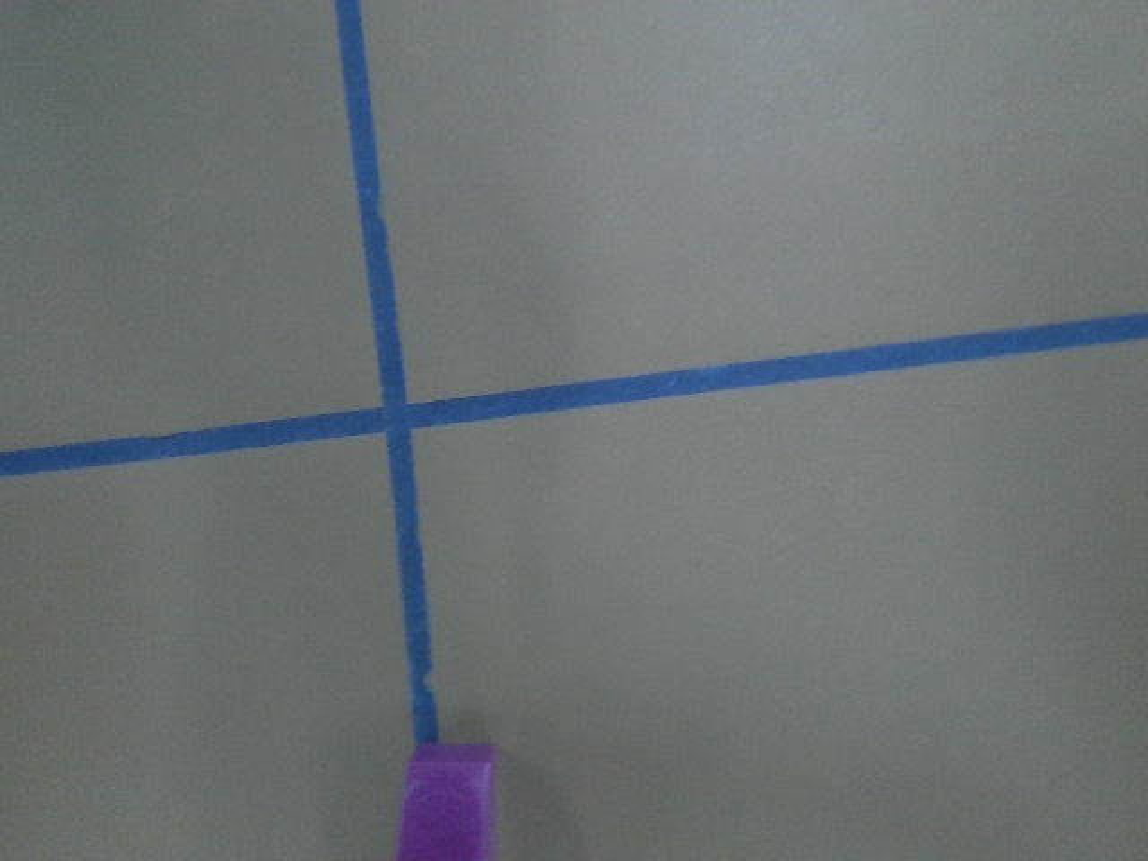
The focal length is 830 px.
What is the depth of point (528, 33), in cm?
33.0
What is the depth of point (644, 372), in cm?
32.3
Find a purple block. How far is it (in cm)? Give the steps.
Position in the image: (449, 797)
Endpoints: (404, 802), (494, 802)
Size in the image = 494 - 404 = 90 px
Physical size ≈ 3.2 cm
Depth = focal length · physical size / size in the image = 830 · 3.2 / 90 = 29.5 cm
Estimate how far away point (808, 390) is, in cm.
32.0
